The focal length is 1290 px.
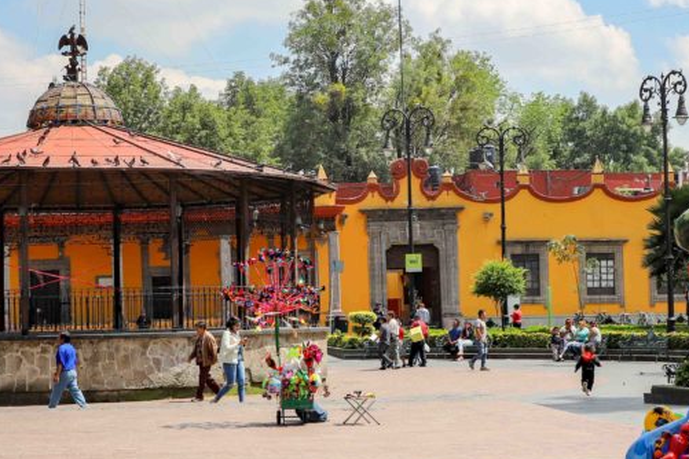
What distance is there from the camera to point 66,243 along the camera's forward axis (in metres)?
41.6

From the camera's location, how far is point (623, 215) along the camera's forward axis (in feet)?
163

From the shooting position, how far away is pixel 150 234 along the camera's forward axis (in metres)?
33.1

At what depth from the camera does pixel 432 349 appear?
39.9 m

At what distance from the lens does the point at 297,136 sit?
6725 centimetres

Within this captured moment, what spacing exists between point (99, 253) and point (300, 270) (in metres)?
20.6

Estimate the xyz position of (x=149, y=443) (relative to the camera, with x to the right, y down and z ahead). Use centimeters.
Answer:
(-232, 254, 1532)

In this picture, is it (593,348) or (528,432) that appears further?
(593,348)

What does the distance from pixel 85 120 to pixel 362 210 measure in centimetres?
2088

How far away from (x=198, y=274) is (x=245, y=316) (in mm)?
21426

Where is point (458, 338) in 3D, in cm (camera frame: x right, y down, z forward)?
(329, 315, 3733)

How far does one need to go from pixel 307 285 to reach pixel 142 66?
42.7 meters

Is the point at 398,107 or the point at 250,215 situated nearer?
the point at 250,215

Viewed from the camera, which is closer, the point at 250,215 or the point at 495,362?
the point at 250,215

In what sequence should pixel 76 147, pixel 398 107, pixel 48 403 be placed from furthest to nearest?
1. pixel 398 107
2. pixel 76 147
3. pixel 48 403

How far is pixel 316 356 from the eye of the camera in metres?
17.6

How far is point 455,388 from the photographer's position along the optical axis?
25.3 meters

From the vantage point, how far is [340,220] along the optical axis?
47.9 metres

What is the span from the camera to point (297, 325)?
27.0m

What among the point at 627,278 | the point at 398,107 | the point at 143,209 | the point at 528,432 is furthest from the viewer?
the point at 398,107

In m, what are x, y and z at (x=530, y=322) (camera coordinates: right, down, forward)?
(6.95, 3.48, 48.58)

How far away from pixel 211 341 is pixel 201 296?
2.90 m

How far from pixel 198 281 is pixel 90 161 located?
23.2m
